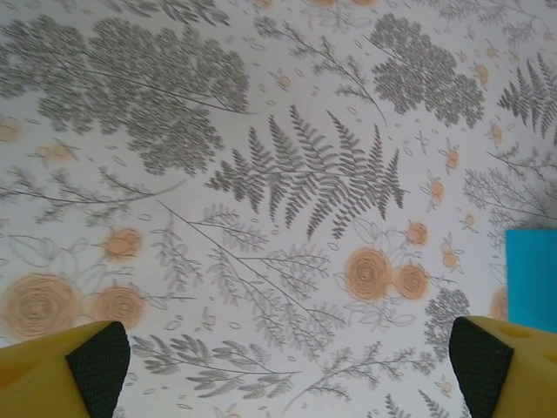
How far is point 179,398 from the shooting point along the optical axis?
0.211 metres

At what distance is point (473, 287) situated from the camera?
0.292 meters

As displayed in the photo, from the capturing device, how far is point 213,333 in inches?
8.72

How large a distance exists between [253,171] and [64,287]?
0.137 meters

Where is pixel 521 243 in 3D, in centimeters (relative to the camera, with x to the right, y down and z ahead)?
(21.4, 3.0, 29.9)

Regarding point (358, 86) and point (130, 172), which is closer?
point (130, 172)

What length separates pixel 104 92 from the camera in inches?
8.53

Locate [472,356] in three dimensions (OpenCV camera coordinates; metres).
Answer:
(0.047, 0.036, 0.083)

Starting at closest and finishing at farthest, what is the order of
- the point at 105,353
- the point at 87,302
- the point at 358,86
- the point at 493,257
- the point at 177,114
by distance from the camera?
the point at 105,353, the point at 87,302, the point at 177,114, the point at 358,86, the point at 493,257

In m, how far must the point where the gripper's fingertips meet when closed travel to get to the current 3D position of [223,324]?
0.143

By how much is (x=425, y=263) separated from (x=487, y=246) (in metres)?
0.071

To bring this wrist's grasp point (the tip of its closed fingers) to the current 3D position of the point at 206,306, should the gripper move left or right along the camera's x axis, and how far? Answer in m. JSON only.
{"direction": "left", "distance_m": 0.051}

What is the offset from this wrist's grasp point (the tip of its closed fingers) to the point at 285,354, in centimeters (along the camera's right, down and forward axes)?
(0.1, 6.6, 14.1)

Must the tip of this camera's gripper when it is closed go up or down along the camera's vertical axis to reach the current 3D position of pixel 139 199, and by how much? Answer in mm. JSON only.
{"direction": "up", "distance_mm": 41}

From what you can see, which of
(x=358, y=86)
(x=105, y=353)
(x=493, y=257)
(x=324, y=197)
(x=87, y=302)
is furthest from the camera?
(x=493, y=257)

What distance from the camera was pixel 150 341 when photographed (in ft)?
0.687

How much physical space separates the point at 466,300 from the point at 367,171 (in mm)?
141

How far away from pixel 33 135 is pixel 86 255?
0.079m

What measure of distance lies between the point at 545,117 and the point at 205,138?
1.125 feet

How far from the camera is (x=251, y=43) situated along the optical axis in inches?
9.91

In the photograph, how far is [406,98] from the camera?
29.1cm

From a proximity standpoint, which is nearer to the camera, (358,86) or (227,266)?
(227,266)

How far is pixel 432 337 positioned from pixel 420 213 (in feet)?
0.331

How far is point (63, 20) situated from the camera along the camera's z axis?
0.214 metres

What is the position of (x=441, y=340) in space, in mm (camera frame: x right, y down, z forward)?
(131, 107, 276)

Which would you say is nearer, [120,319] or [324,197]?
[120,319]

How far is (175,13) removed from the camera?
236mm
